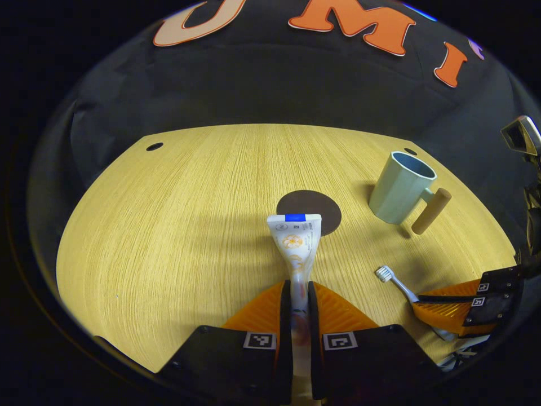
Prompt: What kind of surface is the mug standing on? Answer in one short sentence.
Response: It is standing on a light wooden table.

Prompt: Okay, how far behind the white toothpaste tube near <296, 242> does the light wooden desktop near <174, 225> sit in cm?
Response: ~9.1 cm

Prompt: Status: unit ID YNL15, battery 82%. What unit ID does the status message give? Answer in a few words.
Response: The unit ID is YNL15.

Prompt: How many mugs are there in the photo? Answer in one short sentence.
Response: There is one mug.

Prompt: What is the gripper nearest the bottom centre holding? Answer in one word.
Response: Tube

